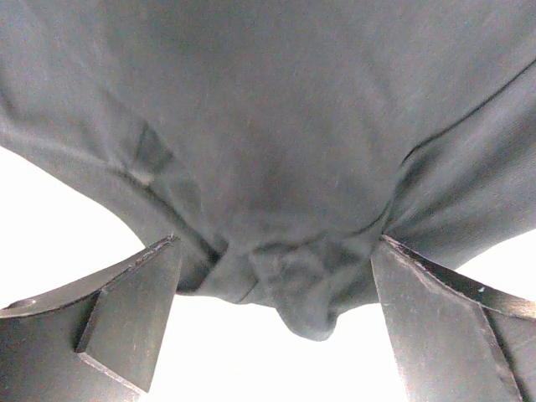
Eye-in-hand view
fingertip advance needed to reach the dark cloth near (x=276, y=133) (metres) ... 0.011
